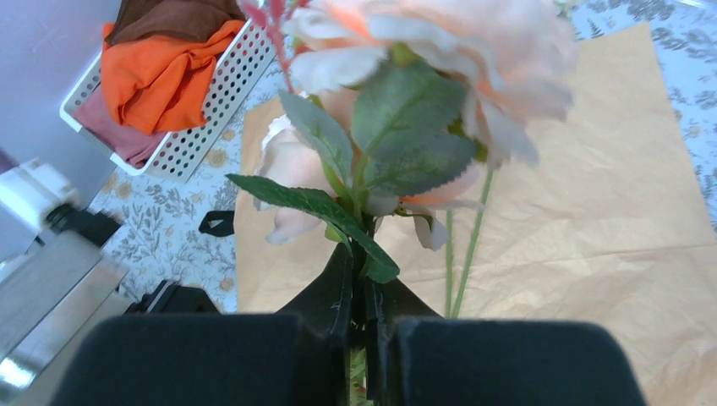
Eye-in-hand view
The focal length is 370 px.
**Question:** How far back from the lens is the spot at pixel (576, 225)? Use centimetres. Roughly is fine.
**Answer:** The spot at pixel (576, 225) sits about 40 centimetres away.

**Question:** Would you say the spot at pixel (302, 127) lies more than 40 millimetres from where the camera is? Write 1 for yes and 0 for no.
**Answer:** 1

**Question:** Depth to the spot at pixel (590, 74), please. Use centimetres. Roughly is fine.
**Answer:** It's about 44 centimetres away.

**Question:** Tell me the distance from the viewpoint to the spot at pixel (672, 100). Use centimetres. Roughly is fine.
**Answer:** Around 41 centimetres.

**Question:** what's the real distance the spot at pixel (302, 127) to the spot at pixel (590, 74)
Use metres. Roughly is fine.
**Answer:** Roughly 0.46 metres.

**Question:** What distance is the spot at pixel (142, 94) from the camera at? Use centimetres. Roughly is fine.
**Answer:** Approximately 47 centimetres.

